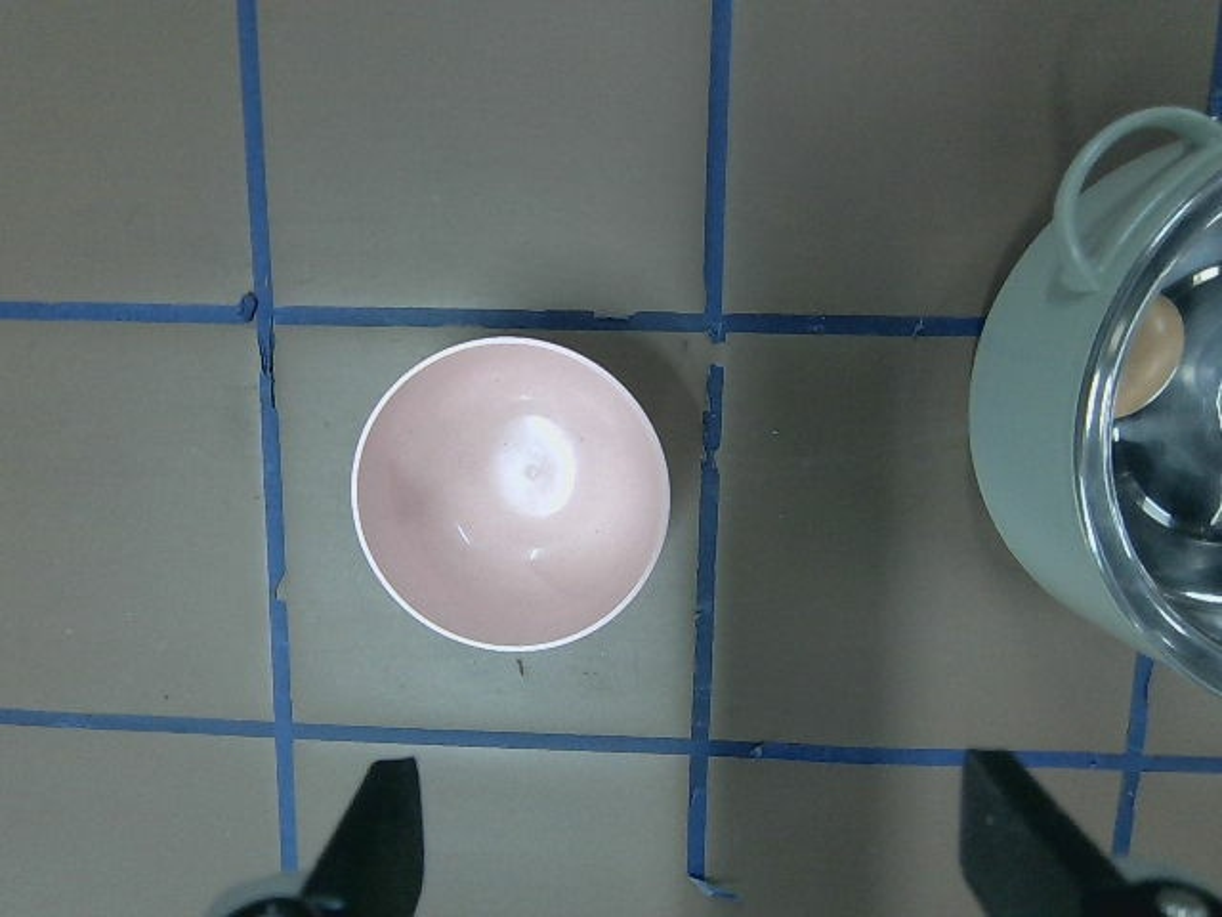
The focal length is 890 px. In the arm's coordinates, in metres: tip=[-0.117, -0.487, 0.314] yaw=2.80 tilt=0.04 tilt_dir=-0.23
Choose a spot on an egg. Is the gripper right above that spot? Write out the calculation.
Egg: at (1156, 352)
Going straight down, the gripper lands at: (670, 523)
Gap right in the image ~ 0.205 m
Gap up in the image ~ 0.073 m
Image right, in the arm's axes = (cos(yaw), sin(yaw)) = (cos(2.80), sin(2.80)) = (-0.942, 0.335)
Image up, in the arm's axes = (-sin(yaw), cos(yaw)) = (-0.335, -0.942)
Move = gap right * image right + gap up * image up = 0.205 * (-0.942, 0.335) + 0.073 * (-0.335, -0.942) = (-0.218, 0.000) m
Goal = tip + move = (-0.117, -0.487) + (-0.218, 0.000) = (-0.335, -0.487) m
Length of the move = sqrt((-0.218)**2 + 0.000**2) = 0.218 m
Lined up (within 0.02 m)? 0.218 >= 0.02, so no
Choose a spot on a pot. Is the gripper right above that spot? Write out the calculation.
Pot: at (1100, 497)
Going straight down, the gripper lands at: (670, 523)
Gap right in the image ~ 0.162 m
Gap up in the image ~ 0.019 m
Image right, in the arm's axes = (cos(yaw), sin(yaw)) = (cos(2.80), sin(2.80)) = (-0.942, 0.335)
Image up, in the arm's axes = (-sin(yaw), cos(yaw)) = (-0.335, -0.942)
Move = gap right * image right + gap up * image up = 0.162 * (-0.942, 0.335) + 0.019 * (-0.335, -0.942) = (-0.159, 0.036) m
Goal = tip + move = (-0.117, -0.487) + (-0.159, 0.036) = (-0.276, -0.451) m
Length of the move = sqrt((-0.159)**2 + 0.036**2) = 0.163 m
Lined up (within 0.02 m)? 0.163 >= 0.02, so no
